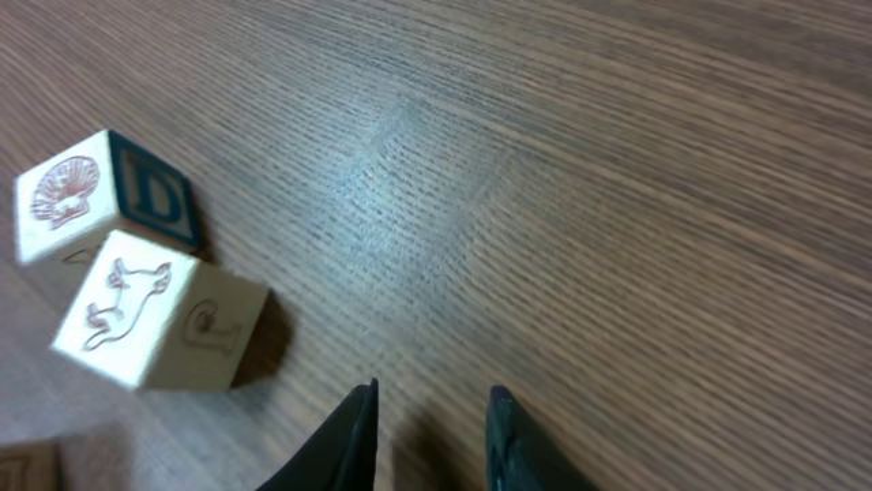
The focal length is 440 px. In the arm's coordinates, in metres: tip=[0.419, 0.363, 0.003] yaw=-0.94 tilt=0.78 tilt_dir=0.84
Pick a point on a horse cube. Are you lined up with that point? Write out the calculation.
Horse cube: pixel (165, 313)
Where the gripper would land if it went straight down: (441, 405)
Error right in the image ~ -0.057 m
Error up in the image ~ 0.019 m
Image right, in the arm's axes = (cos(yaw), sin(yaw)) = (cos(-0.94), sin(-0.94)) = (0.590, -0.808)
Image up, in the arm's axes = (-sin(yaw), cos(yaw)) = (0.808, 0.590)
Move = error right * image right + error up * image up = -0.057 * (0.590, -0.808) + 0.019 * (0.808, 0.590) = (-0.018, 0.057) m
Target = tip + move = (0.419, 0.363) + (-0.018, 0.057) = (0.401, 0.420) m
Distance to move = sqrt((-0.018)**2 + 0.057**2) = 0.060 m
Lined up (within 0.02 m)? 0.060 >= 0.02, so no
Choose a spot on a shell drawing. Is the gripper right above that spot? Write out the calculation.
Shell drawing: pixel (68, 184)
Where the gripper would land if it went straight down: (441, 405)
Error right in the image ~ -0.094 m
Error up in the image ~ 0.054 m
Image right, in the arm's axes = (cos(yaw), sin(yaw)) = (cos(-0.94), sin(-0.94)) = (0.590, -0.808)
Image up, in the arm's axes = (-sin(yaw), cos(yaw)) = (0.808, 0.590)
Move = error right * image right + error up * image up = -0.094 * (0.590, -0.808) + 0.054 * (0.808, 0.590) = (-0.012, 0.108) m
Target = tip + move = (0.419, 0.363) + (-0.012, 0.108) = (0.407, 0.471) m
Distance to move = sqrt((-0.012)**2 + 0.108**2) = 0.109 m
Lined up (within 0.02 m)? 0.109 >= 0.02, so no
